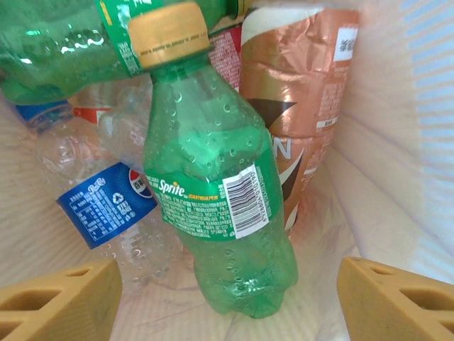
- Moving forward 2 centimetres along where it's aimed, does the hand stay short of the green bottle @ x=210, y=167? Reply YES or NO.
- YES
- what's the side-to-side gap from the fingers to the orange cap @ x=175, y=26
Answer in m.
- 0.020 metres to the left
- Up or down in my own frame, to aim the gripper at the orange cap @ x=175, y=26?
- up
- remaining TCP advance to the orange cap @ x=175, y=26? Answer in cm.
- 4.6 centimetres
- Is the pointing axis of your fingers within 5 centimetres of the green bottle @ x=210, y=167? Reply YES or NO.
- YES
